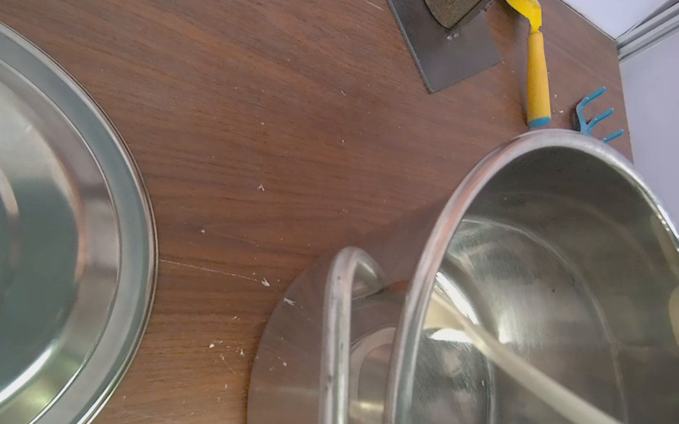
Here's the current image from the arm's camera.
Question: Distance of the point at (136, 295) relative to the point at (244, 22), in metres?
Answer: About 0.224 m.

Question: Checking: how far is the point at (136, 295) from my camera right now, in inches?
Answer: 8.5 in, roughly.

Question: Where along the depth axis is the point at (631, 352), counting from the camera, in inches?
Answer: It's 9.6 in away.

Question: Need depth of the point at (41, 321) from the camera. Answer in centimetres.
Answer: Depth: 19.0 cm.

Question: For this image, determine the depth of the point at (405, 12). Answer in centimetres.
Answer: I'd say 42.1 cm.

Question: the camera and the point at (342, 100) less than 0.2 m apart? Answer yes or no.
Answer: no

